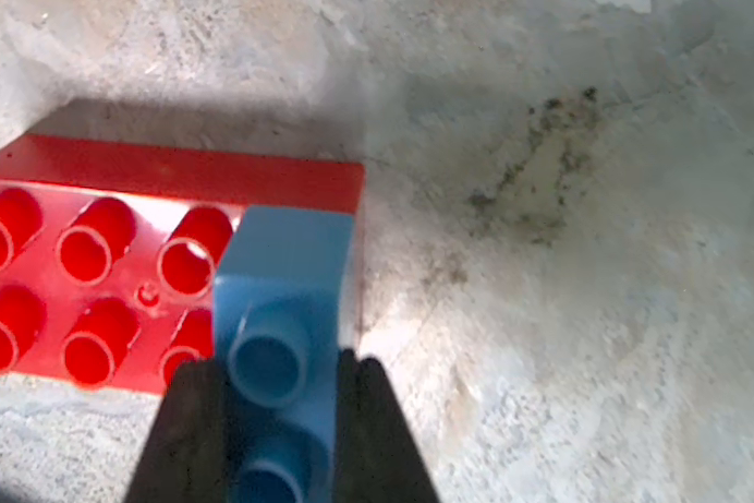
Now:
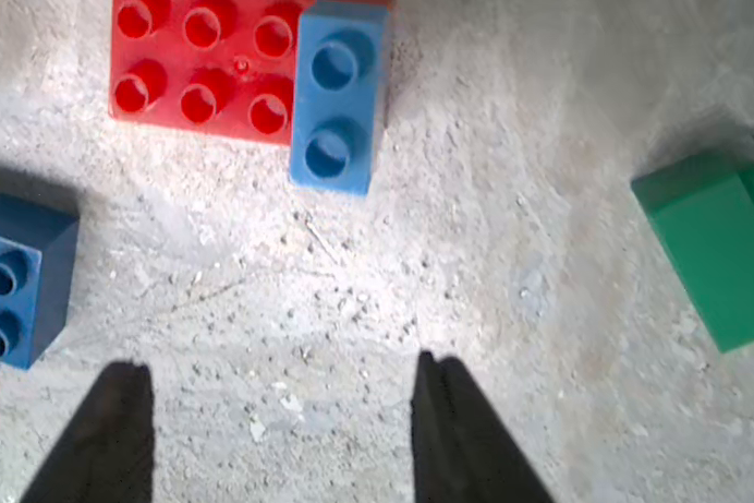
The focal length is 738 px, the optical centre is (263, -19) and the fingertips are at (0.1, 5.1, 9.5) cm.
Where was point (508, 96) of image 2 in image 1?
[669, 486]
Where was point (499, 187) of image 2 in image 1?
out of view
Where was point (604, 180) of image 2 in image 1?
out of view
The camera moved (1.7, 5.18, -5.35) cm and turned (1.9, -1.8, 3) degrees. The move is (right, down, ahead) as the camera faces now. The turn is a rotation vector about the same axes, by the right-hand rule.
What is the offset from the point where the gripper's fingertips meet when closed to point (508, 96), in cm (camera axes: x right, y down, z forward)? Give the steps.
Match in image 1: (669, 486)
Lens distortion: small
With the camera's turn undone = (669, 486) rotated by (-1.9, 1.8, -3) degrees = (738, 509)
Parallax in y = 509 - 96 = 413 px
Pixels from centre = 509 - (-19) = 528 px
Depth = (focal length * move down - pixels from centre * move ahead) / parallax = (738 * 5.18 - 528 * (-5.35)) / 413 = (3822.84 - (-2824.8)) / 413 = 6647.64 / 413 = 16.1 cm
Right of the camera ~ 5.3 cm
Down from the camera ~ 2.3 cm
Offset = (right, down, depth) - fingertips = (5.3, 2.3, 16.1) - (0.1, 5.1, 9.5) = (5.2, -2.8, 6.6) cm
Between the fingers? no
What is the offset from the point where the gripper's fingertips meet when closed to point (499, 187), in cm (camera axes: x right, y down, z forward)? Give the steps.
Match in image 1: out of view, so can't triangulate
Depth ~ 17.0 cm
Right of the camera ~ 5.4 cm
Down from the camera ~ 4.4 cm
Offset = (right, down, depth) - fingertips = (5.4, 4.4, 17.0) - (0.1, 5.1, 9.5) = (5.3, -0.7, 7.5) cm
Between the fingers? no
